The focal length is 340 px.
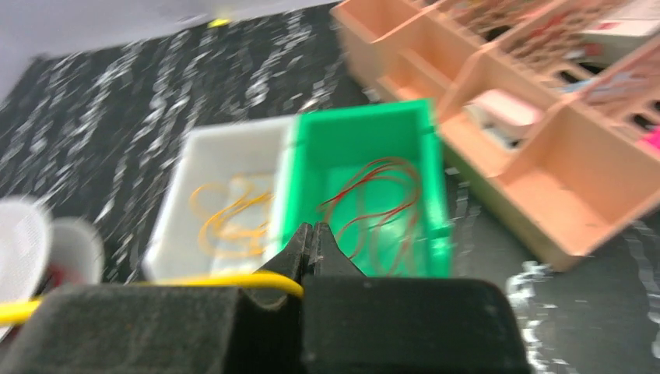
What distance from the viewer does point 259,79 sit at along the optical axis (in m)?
0.48

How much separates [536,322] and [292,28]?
1.618 feet

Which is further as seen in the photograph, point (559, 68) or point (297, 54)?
point (297, 54)

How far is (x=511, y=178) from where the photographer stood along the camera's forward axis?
0.977 feet

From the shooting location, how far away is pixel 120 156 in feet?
1.57

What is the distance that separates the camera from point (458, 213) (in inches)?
12.31

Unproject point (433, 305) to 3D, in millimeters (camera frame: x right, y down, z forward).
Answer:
(10, 11, 32)

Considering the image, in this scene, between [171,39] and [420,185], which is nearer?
[420,185]

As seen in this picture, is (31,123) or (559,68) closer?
(559,68)

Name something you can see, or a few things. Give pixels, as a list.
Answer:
- cable (194, 282)

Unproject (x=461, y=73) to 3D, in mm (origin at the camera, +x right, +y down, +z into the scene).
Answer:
(128, -113, 326)

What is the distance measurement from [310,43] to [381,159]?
0.25 m

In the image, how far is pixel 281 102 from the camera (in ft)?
1.47

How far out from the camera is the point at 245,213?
37.1 cm

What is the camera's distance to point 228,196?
38.6 cm

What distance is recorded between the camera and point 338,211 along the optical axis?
1.117 ft

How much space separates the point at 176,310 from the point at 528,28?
352 millimetres

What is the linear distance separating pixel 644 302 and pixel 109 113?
0.69 metres
